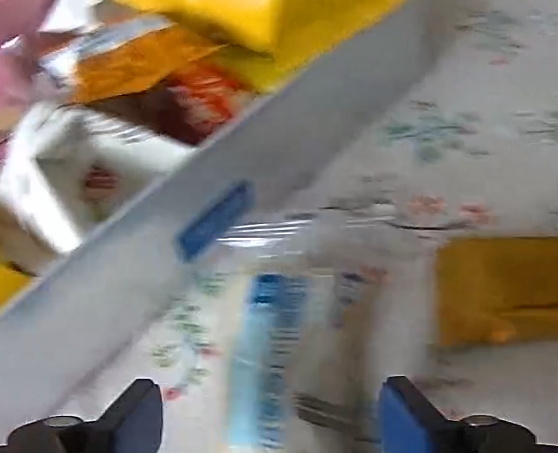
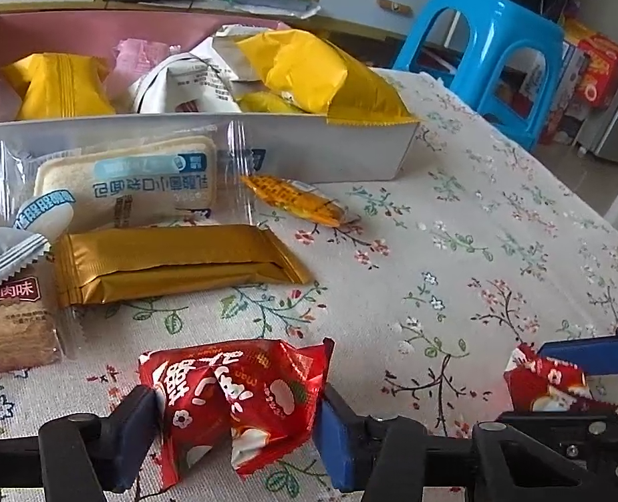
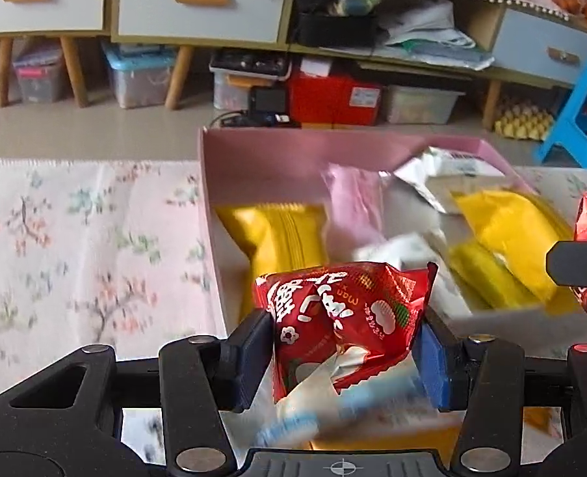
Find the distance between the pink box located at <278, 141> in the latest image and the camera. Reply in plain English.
It's 36.8 cm away.
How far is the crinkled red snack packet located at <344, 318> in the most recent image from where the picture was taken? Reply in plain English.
It's about 13.3 cm away.
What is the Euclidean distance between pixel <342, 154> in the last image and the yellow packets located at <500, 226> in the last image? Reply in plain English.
Close to 14.5 cm.
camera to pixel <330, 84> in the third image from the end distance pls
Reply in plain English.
The camera is 22.4 cm from pixel <330, 84> in the third image from the end.
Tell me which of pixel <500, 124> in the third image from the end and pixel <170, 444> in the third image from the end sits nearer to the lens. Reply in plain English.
Pixel <170, 444> in the third image from the end is nearer.
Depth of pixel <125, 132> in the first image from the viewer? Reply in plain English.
It's roughly 20.0 cm from the lens.
